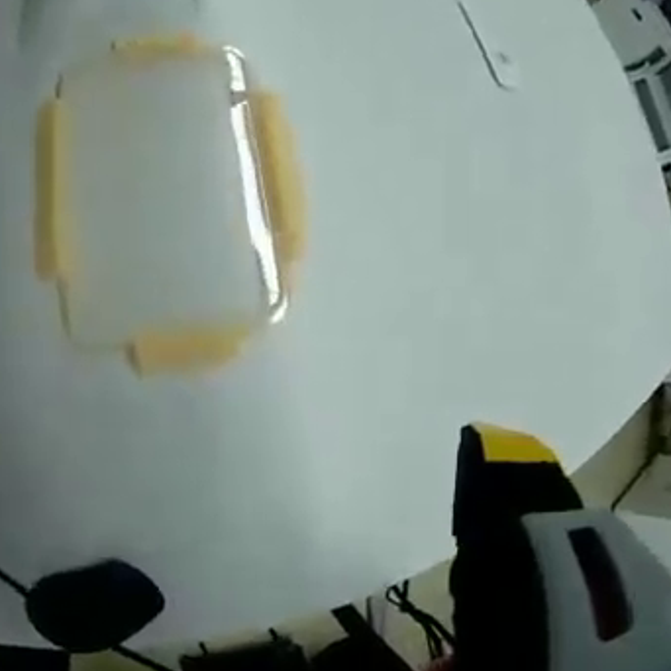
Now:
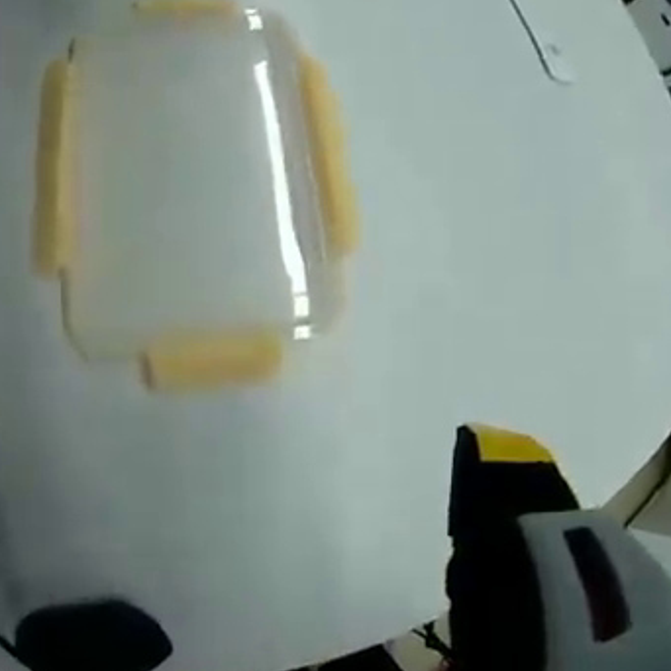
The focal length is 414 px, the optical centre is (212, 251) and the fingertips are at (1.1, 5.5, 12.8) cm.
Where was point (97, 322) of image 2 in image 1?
[91, 318]
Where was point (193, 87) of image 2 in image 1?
[166, 120]
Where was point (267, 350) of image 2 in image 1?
[239, 337]
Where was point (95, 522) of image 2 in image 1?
[93, 496]
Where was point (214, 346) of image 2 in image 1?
[192, 336]
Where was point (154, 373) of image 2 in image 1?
[140, 361]
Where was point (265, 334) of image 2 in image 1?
[236, 324]
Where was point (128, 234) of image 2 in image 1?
[116, 244]
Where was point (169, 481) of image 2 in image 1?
[157, 453]
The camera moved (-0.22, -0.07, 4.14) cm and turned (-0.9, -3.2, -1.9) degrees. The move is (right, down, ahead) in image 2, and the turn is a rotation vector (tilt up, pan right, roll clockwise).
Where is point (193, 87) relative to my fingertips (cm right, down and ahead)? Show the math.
In image 1: (166, 120)
Lens distortion: too large to triangulate
Depth by eye ≈ 22.7 cm
Right of the camera ≈ -1.1 cm
Down from the camera ≈ -9.5 cm
Offset = (right, down, depth) - fingertips = (-1.1, -9.5, 22.7) - (1.1, 5.5, 12.8) = (-2.2, -15.0, 9.9) cm
Between the fingers? no
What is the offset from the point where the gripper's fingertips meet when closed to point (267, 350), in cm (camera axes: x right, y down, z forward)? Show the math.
In image 1: (239, 337)
Lens distortion: small
Corrected for the turn = (239, 337) rotated by (0.9, 3.2, 1.9) degrees = (259, 332)
Disparity in y = 332 - 350 = -18 px
Pixels from centre = 332 - 251 = 81 px
Depth = (focal length · move down - pixels from centre · move ahead) / disparity = (414 · (-0.07) - 81 · 4.14) / (-18) = (-28.98 - 335.34) / (-18) = -364.32 / (-18) = 20.2 cm
Right of the camera ≈ 2.8 cm
Down from the camera ≈ 5.0 cm
Offset = (right, down, depth) - fingertips = (2.8, 5.0, 20.2) - (1.1, 5.5, 12.8) = (1.7, -0.5, 7.4) cm
Between the fingers? no
